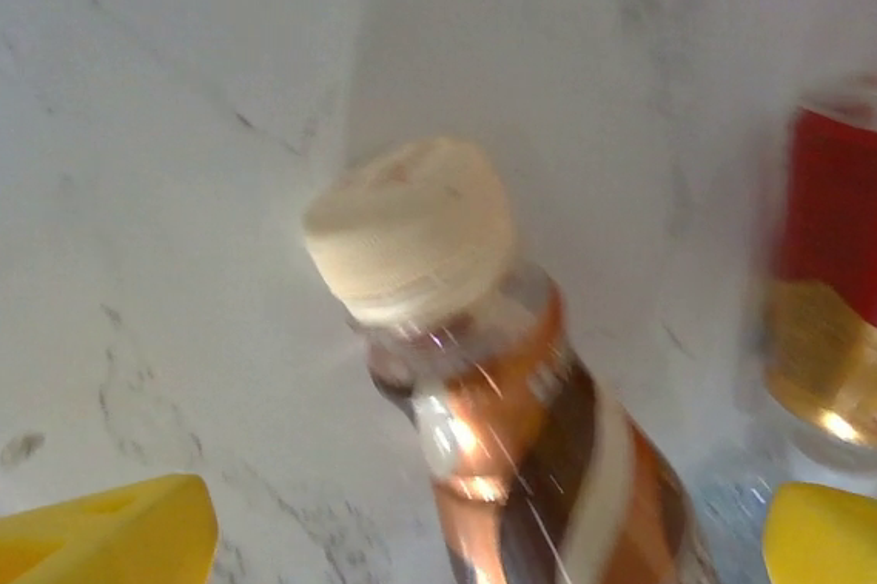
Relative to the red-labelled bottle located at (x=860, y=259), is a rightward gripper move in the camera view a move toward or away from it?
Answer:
Toward.
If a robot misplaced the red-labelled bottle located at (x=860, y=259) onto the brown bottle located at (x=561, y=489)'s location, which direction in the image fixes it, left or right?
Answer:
Right.
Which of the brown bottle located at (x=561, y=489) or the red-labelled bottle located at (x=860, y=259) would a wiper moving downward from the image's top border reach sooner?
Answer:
The red-labelled bottle.
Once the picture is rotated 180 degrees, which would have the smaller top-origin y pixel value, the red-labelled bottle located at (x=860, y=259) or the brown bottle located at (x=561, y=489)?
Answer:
The brown bottle.
